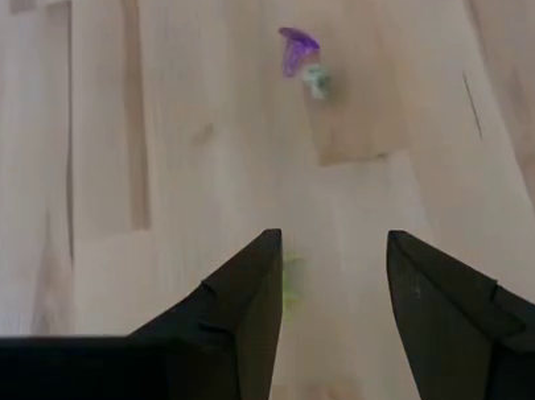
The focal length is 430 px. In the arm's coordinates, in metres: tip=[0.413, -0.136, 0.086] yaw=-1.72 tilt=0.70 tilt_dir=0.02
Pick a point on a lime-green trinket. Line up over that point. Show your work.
Lime-green trinket: pixel (292, 281)
Going straight down, the gripper lands at: (348, 282)
Offset right in the image ≈ -0.025 m
Offset up in the image ≈ 0.000 m
Image right, in the arm's axes = (cos(yaw), sin(yaw)) = (cos(-1.72), sin(-1.72)) = (-0.149, -0.989)
Image up, in the arm's axes = (-sin(yaw), cos(yaw)) = (0.989, -0.149)
Move = offset right × image right + offset up × image up = -0.025 × (-0.149, -0.989) + 0.000 × (0.989, -0.149) = (0.004, 0.025) m
Goal = tip + move = (0.413, -0.136) + (0.004, 0.025) = (0.417, -0.111) m
Distance to move = √(0.004² + 0.025²) = 0.025 m
Lined up before moving (within 0.02 m)? 0.025 ≥ 0.02, so no
